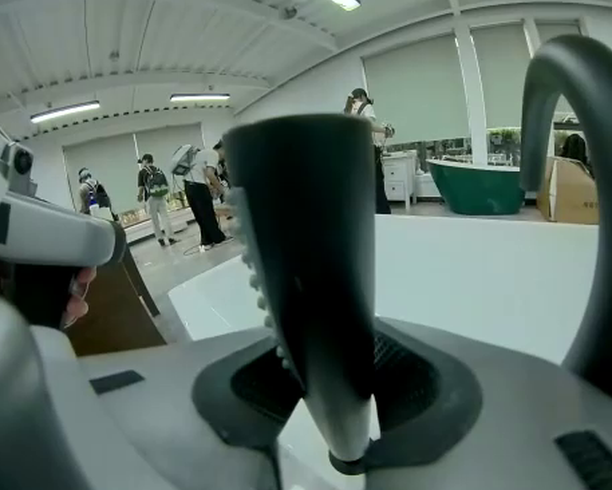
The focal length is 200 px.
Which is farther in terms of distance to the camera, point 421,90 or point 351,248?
point 421,90

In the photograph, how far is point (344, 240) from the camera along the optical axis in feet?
0.21

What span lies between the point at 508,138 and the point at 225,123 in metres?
5.65

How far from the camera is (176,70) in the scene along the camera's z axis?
2.31 meters

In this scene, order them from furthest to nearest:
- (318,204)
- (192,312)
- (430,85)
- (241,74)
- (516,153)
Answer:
1. (241,74)
2. (430,85)
3. (516,153)
4. (192,312)
5. (318,204)

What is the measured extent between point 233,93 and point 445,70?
4211 mm

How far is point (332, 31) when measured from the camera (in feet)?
6.37

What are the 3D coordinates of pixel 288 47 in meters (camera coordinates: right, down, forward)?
(-0.421, -3.050, 2.333)

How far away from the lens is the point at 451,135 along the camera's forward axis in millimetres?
2091

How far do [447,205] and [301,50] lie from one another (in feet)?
11.11

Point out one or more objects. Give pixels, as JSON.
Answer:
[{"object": "black spout", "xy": [611, 228]}]

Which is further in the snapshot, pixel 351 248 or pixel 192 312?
pixel 192 312

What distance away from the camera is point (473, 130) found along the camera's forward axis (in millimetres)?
1784

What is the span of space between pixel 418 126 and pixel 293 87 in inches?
102.17

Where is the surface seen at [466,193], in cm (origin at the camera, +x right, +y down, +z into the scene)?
(169.4, -51.2, 167.9)

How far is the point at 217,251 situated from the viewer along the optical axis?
252.8 cm

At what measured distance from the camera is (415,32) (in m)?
1.59

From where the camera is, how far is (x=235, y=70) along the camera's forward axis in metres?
2.81
